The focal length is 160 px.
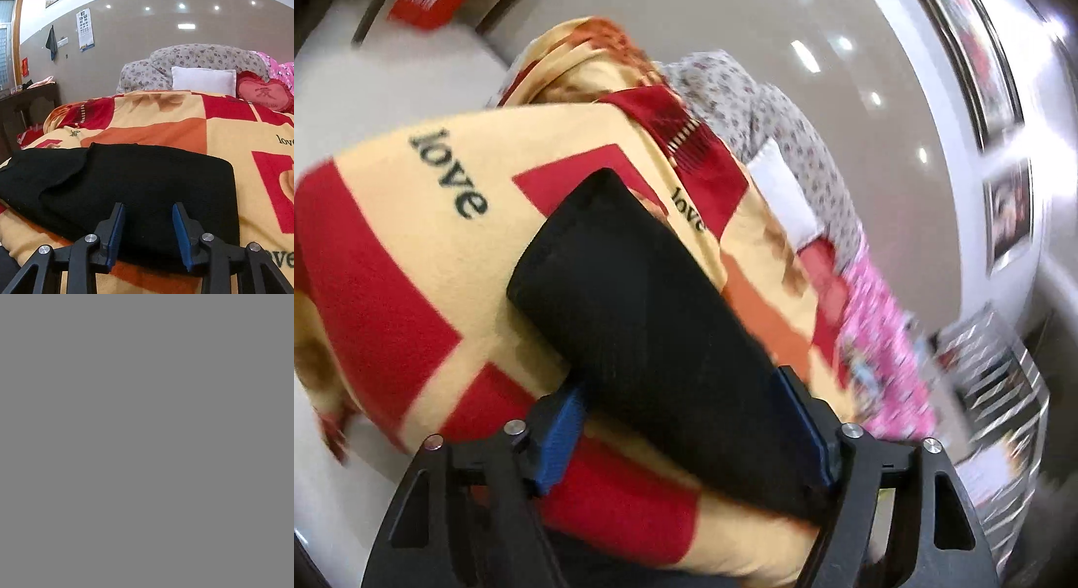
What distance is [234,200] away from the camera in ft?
0.387

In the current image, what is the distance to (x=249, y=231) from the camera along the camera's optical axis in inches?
4.20

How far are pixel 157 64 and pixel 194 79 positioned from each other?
311 millimetres

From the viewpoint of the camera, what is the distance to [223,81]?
0.813 m

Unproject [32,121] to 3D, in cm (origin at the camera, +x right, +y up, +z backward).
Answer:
(-163.8, 41.9, -183.5)

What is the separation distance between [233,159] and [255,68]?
102.4 centimetres

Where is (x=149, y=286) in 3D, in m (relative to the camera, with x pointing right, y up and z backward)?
(0.002, -0.095, -0.078)

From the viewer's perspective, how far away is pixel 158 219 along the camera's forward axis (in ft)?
0.363

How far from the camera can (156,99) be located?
16.40 inches

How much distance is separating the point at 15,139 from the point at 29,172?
5.345 feet

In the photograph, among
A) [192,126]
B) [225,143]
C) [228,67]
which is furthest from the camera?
[228,67]

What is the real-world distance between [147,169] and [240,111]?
296 mm

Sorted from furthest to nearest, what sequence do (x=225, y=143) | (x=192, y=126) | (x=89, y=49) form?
(x=89, y=49) > (x=192, y=126) > (x=225, y=143)

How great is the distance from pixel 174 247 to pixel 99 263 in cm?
5.4

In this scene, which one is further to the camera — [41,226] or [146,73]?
[146,73]

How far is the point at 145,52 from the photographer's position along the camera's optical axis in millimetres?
1236

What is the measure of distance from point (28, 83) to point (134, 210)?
240.1 centimetres

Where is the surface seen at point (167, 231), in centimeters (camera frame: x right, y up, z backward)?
(1.5, -6.0, -10.1)

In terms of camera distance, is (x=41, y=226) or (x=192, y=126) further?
(x=192, y=126)

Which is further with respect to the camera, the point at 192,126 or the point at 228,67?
the point at 228,67

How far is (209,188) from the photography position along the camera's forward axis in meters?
0.130

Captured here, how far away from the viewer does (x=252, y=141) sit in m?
0.244

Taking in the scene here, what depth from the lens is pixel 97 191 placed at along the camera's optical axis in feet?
0.460
